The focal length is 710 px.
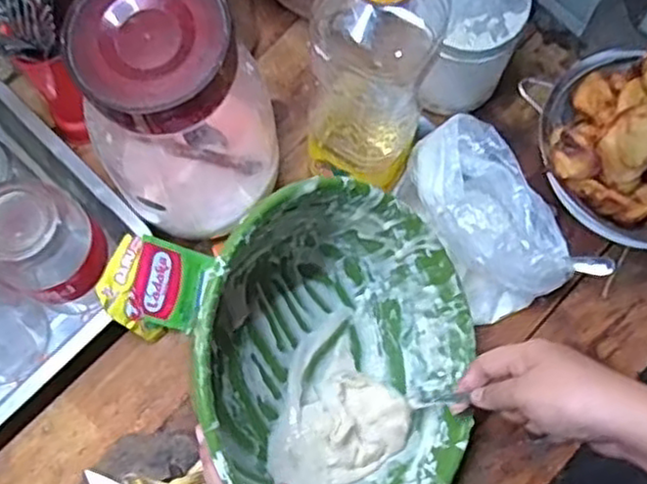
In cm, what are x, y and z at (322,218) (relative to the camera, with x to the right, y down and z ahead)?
(-0.1, -1.5, 50.4)

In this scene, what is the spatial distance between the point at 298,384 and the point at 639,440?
0.236 meters

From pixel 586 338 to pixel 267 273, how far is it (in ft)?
0.881

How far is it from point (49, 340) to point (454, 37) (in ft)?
1.318

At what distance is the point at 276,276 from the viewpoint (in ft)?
1.731

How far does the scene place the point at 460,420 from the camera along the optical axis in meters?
0.523

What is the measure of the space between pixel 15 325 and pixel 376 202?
316 millimetres

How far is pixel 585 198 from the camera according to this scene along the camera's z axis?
54.6 cm

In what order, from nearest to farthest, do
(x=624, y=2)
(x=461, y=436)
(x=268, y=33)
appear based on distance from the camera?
(x=461, y=436) → (x=268, y=33) → (x=624, y=2)

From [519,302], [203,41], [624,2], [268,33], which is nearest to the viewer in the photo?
[203,41]

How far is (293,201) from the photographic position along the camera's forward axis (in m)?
0.462

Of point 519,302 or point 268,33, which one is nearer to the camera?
point 519,302

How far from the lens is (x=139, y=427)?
0.557 metres

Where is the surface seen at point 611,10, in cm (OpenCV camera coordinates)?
(58.1, -46.0, 153.7)

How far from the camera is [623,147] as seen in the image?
54.7 centimetres

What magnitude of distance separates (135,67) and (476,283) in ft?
0.998

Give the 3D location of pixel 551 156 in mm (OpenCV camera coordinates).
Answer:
(168, -60, 545)

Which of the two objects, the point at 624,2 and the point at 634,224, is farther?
the point at 624,2

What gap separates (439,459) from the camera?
51.5cm

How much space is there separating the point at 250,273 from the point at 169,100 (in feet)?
0.455

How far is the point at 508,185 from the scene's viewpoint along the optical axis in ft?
1.876

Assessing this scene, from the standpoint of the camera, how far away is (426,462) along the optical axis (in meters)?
0.514

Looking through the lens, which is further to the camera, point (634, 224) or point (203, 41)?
point (634, 224)
